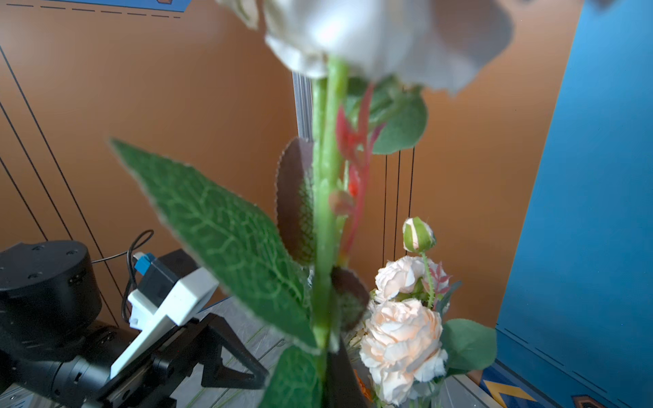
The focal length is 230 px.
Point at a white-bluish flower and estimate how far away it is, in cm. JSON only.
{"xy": [402, 352], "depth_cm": 17.0}
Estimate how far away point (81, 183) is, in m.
0.53
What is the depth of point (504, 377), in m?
0.46
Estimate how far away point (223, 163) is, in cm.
68.5
